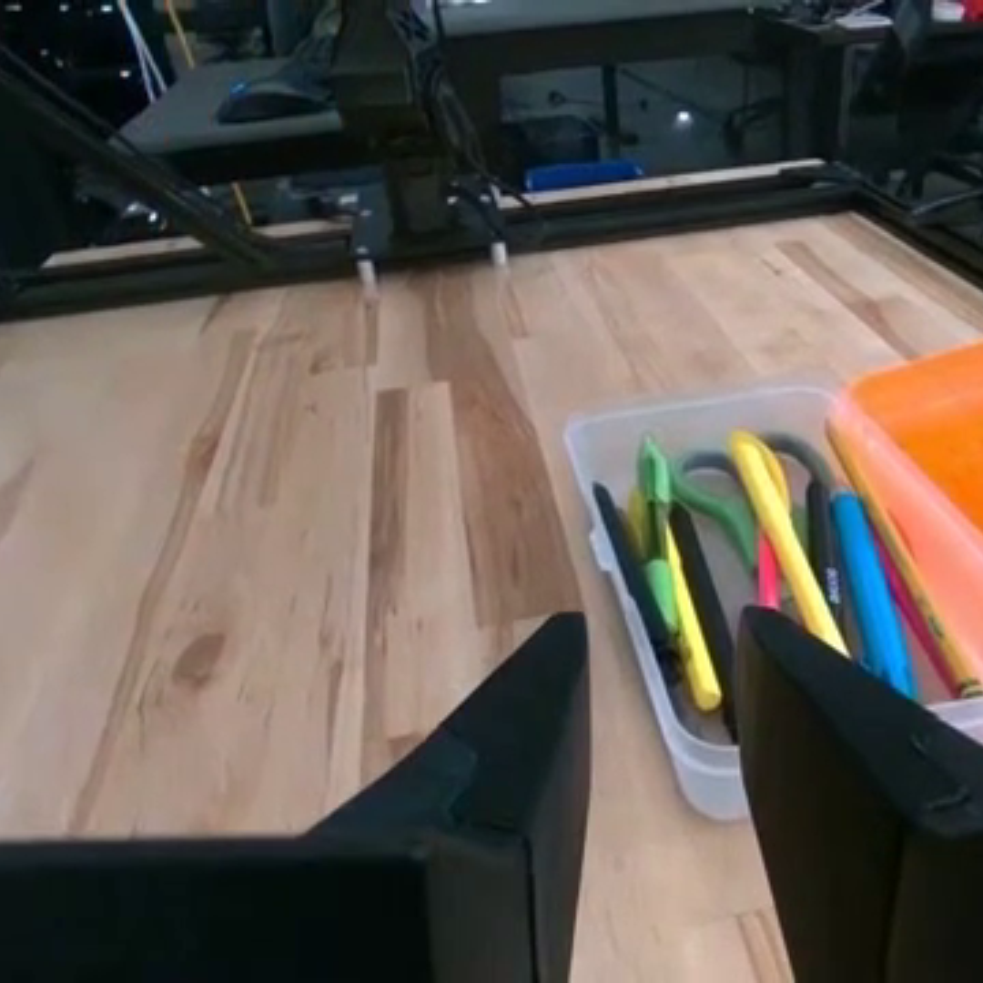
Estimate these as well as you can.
Determine the axial distance between the fingertips and the yellow pen seen at column 754, row 460. In cm, please.

26.1

Looking at the image, is the yellow pen seen at column 754, row 460 situated on the gripper's left or right?

right

